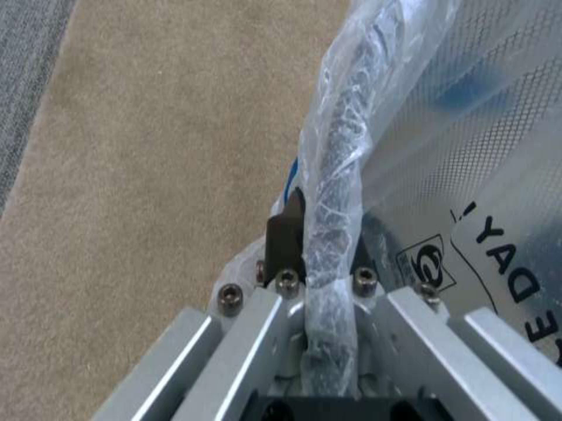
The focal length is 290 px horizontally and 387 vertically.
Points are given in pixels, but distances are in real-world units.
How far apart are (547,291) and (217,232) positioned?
0.33 m

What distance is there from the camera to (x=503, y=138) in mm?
192

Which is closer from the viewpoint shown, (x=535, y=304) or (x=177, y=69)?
(x=535, y=304)

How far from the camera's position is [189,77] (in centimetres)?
44.1

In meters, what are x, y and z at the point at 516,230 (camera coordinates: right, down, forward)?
(0.167, 0.009, 0.200)

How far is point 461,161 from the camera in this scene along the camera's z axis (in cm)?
21.8

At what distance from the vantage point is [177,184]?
396 millimetres

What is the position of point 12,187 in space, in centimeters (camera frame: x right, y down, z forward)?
(-34.9, -2.4, 36.2)

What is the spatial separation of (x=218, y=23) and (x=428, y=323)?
500 mm

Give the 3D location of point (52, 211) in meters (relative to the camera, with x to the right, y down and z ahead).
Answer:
(-0.295, -0.001, 0.361)

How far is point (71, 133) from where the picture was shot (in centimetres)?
39.1

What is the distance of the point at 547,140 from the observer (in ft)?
0.57

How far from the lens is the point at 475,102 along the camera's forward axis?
0.19 m

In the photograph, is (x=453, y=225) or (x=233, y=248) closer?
(x=453, y=225)

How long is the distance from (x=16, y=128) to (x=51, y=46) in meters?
0.11

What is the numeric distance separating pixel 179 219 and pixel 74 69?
24.0 cm

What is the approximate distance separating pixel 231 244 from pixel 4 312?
26.7 cm

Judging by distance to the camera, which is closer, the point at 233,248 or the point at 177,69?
the point at 233,248

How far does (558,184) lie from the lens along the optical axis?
17.3 centimetres

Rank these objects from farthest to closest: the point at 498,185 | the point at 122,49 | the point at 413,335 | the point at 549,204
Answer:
1. the point at 122,49
2. the point at 498,185
3. the point at 549,204
4. the point at 413,335

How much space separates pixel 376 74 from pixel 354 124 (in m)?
0.02

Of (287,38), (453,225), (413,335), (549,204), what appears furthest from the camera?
(287,38)

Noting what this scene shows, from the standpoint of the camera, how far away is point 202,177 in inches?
15.88
